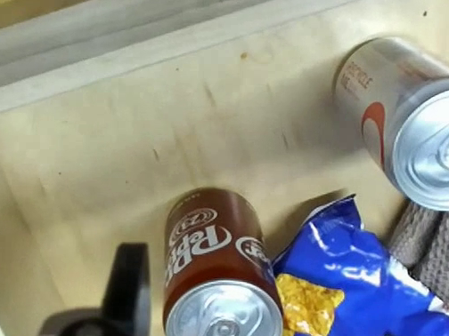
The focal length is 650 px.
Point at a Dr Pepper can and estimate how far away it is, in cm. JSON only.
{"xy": [210, 252], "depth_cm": 30.7}
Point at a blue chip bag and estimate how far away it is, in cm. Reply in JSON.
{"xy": [375, 306], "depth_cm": 35.2}
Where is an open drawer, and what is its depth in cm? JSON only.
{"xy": [126, 138], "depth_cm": 37.3}
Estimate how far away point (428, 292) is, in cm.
36.2
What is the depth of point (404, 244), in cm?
36.4
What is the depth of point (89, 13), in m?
0.247
